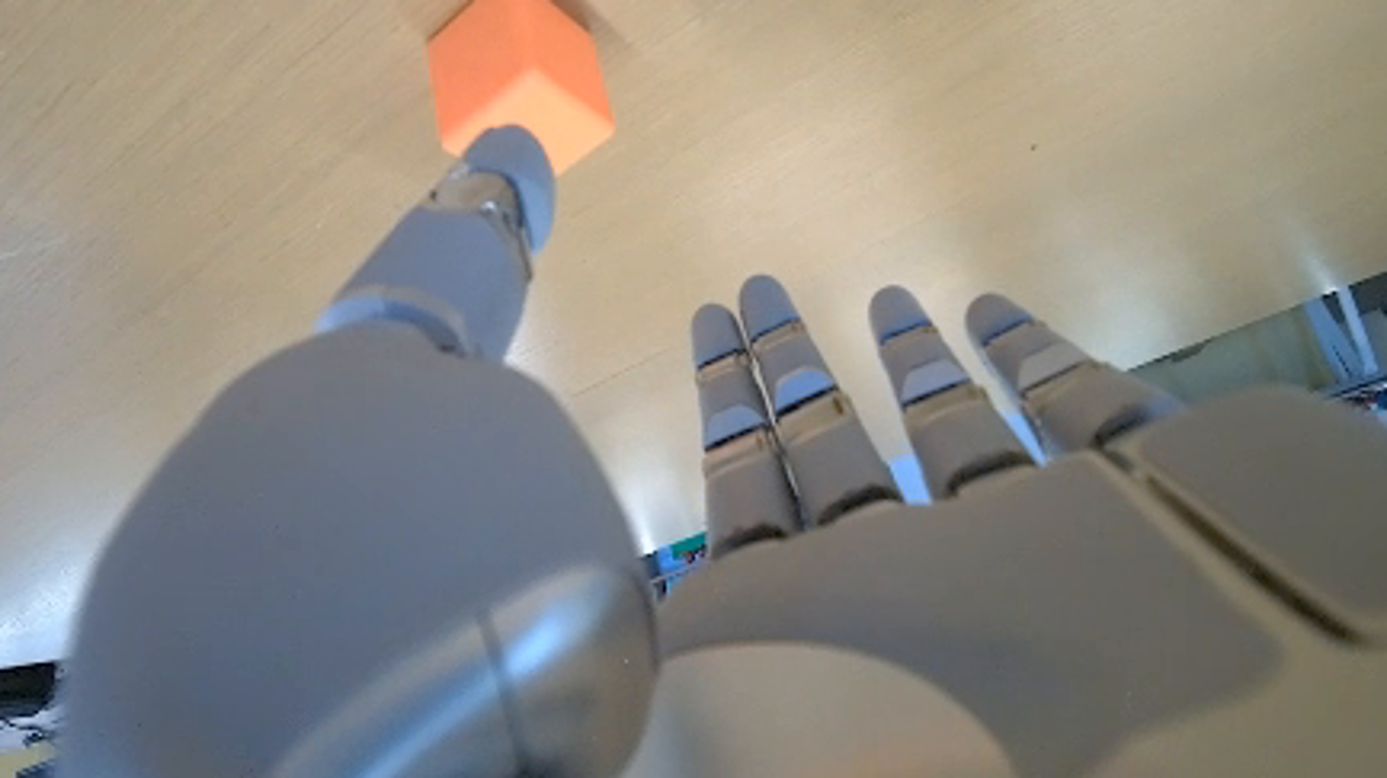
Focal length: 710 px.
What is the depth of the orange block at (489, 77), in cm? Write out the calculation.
Actual span ≈ 5.4 cm
Opposite edges: (430, 85), (598, 63)
Span in the image = sqrt((598 - 430)^2 + (85 - 63)^2) = 169 px
Depth = focal length * actual span / span in the image = 710 * 5.4 / 169 = 22.7 cm
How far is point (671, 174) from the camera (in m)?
0.340
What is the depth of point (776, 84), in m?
0.303
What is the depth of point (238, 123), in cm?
24.9
